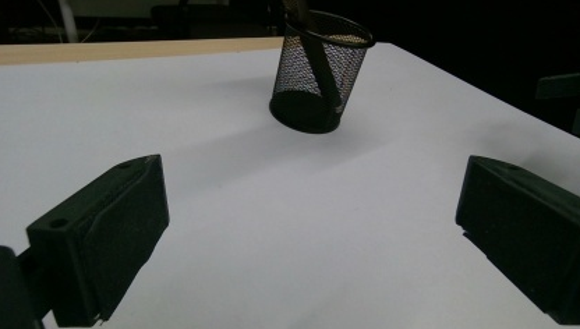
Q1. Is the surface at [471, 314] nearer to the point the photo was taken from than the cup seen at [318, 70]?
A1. yes

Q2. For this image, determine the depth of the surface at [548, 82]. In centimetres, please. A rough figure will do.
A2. Estimated at 34 centimetres.

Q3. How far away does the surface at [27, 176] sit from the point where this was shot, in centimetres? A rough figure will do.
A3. The surface at [27, 176] sits about 20 centimetres away.

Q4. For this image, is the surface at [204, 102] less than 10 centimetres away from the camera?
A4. no

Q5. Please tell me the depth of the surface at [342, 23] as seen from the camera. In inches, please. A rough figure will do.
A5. Looks like 13 inches.

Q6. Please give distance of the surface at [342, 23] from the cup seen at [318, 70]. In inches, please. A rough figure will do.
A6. Just about 3 inches.

